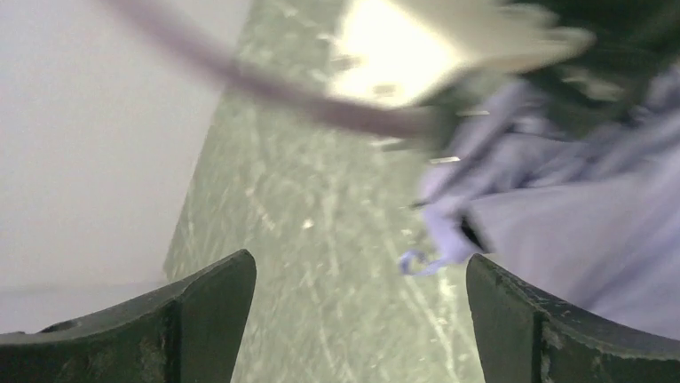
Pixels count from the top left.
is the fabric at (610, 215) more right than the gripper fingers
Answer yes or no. Yes.
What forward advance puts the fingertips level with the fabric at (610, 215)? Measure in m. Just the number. 0.032
